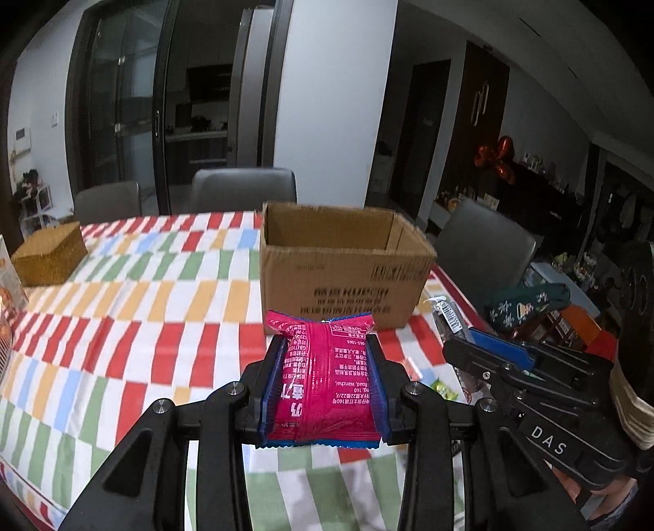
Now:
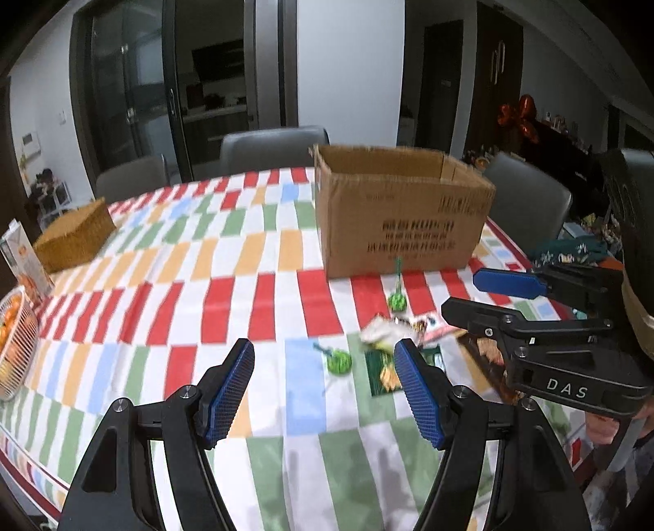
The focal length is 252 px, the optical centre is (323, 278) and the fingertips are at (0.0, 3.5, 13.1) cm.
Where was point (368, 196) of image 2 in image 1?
[299, 266]
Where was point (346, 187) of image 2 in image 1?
[277, 257]
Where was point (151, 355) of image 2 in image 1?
[109, 387]
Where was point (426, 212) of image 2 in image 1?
[358, 280]
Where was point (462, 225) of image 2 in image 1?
[397, 291]
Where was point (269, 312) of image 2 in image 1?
[210, 361]
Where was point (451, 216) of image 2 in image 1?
[385, 283]
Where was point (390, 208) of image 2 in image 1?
[321, 276]
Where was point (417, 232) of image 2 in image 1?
[349, 298]
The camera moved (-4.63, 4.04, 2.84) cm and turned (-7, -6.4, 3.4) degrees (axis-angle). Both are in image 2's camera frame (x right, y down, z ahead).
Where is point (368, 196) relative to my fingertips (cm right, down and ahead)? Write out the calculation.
Match in image 1: (299, 266)
Lens distortion: too large to triangulate
Depth by eye ≈ 25.9 cm
Right of the camera ≈ 4.9 cm
Down from the camera ≈ -8.8 cm
From the fingertips = (right, down, depth) − fingertips = (4.9, -8.8, 25.9) − (0.0, 3.5, 13.1) = (4.9, -12.3, 12.8) cm
Would closing now pinch that exact spot? no
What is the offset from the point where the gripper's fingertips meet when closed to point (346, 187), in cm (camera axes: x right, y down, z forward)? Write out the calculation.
Match in image 1: (277, 257)
Lens distortion: small
With the camera's turn undone = (277, 257) rotated by (7, 6.4, -3.4) degrees = (303, 228)
Parallax in x = 303 − 346 = -43 px
Pixels from centre = 303 − 323 = -20 px
Depth = (focal length × move right − pixels from centre × move ahead) / parallax = (252 × (-4.63) − (-20) × 2.84) / (-43) = (-1166.76 − (-56.8)) / (-43) = -1109.96 / (-43) = 25.8 cm
Right of the camera ≈ 2.4 cm
Down from the camera ≈ -9.8 cm
From the fingertips = (right, down, depth) − fingertips = (2.4, -9.8, 25.8) − (0.0, 3.5, 13.1) = (2.4, -13.3, 12.7) cm
Would closing now pinch that exact spot? no
